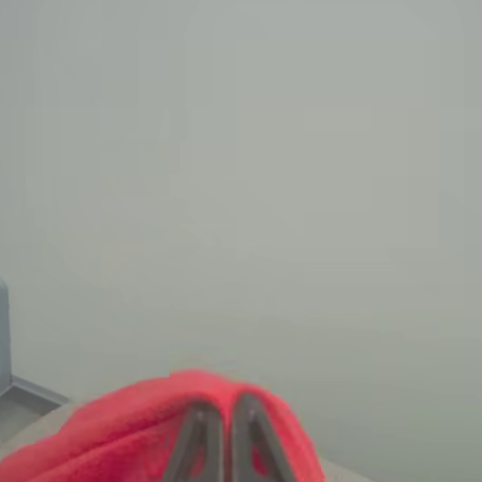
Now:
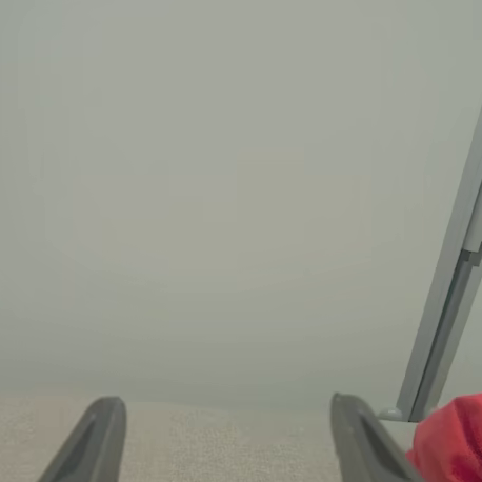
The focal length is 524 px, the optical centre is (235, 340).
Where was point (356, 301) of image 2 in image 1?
out of view
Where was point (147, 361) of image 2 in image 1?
[414, 411]
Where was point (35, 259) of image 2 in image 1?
[332, 268]
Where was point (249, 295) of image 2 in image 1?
out of view
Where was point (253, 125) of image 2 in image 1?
out of view
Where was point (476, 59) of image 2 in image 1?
out of view
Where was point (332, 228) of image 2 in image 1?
out of view
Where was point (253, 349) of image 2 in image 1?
out of view
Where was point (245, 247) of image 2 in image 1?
out of view
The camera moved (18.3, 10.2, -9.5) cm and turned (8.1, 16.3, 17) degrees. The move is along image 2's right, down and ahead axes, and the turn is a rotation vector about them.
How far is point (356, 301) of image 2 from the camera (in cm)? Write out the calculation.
In image 1: out of view, so can't triangulate
Estimated depth ≈ 71.8 cm
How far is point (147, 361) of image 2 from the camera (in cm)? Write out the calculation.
In image 1: (414, 411)
Lens distortion: small
With the camera's turn undone = (414, 411) rotated by (-8.1, -16.3, -17) degrees = (285, 449)
Parallax in x = 285 - 147 = 138 px
Pixels from centre = 285 - 235 = 50 px
Depth = (focal length × move right - pixels from centre × move ahead) / parallax = (524 × 18.3 - 50 × (-9.5)) / 138 = (9589.2 - (-475)) / 138 = 10064.2 / 138 = 72.9 cm
